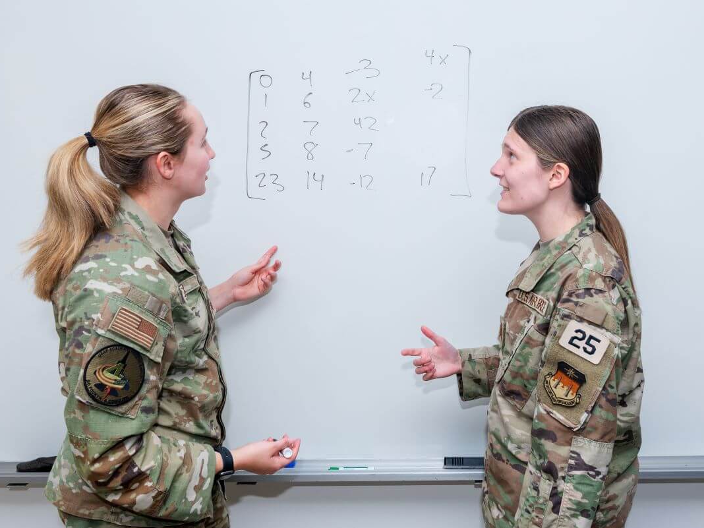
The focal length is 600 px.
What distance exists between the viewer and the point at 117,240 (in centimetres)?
107

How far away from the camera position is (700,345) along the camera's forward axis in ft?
5.26

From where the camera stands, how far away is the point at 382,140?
5.05 feet

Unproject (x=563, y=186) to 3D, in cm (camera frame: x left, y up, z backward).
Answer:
(-44, 16, -124)

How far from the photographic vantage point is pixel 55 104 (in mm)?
1524

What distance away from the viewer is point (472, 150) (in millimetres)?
1547

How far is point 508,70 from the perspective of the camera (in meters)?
1.53

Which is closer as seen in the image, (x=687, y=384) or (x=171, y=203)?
(x=171, y=203)

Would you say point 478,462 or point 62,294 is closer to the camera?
point 62,294

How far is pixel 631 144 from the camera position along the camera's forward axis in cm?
156

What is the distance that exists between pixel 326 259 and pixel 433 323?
1.09 feet

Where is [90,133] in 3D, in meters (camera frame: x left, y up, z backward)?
(0.50, 0.25, -1.13)

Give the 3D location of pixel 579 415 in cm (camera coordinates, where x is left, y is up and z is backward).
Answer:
(-41, -28, -109)

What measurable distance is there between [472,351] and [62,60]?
1.28 metres

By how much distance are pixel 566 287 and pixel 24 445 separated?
1441mm

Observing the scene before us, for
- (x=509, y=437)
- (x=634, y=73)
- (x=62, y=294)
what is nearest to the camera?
(x=62, y=294)

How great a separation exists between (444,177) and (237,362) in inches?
28.9

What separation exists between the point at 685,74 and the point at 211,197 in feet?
4.15

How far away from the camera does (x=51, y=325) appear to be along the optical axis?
5.15 ft

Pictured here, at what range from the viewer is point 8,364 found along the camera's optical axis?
1.57 m

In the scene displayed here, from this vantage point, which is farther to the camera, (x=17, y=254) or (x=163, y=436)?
(x=17, y=254)

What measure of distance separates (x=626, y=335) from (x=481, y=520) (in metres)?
0.77

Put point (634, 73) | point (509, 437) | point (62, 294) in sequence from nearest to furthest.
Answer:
1. point (62, 294)
2. point (509, 437)
3. point (634, 73)
